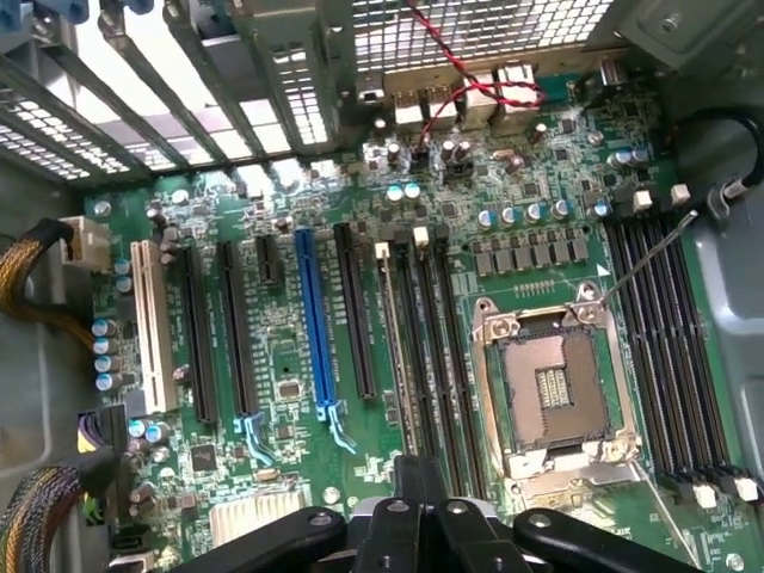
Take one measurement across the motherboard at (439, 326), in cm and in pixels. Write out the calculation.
Physical size: about 32.0 cm
Edges: (93, 331), (711, 323)
Size in the image = sqrt((711 - 93)^2 + (331 - 323)^2) = 618 px
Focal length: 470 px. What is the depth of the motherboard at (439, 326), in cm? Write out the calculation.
Distance = focal length * physical size / size in the image = 470 * 32.0 / 618 = 24.3 cm
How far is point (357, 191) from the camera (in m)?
0.25
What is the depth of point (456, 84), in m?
0.24
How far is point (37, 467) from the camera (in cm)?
20.0
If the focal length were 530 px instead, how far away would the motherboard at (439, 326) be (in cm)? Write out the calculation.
Distance = focal length * physical size / size in the image = 530 * 32.0 / 618 = 27.4 cm
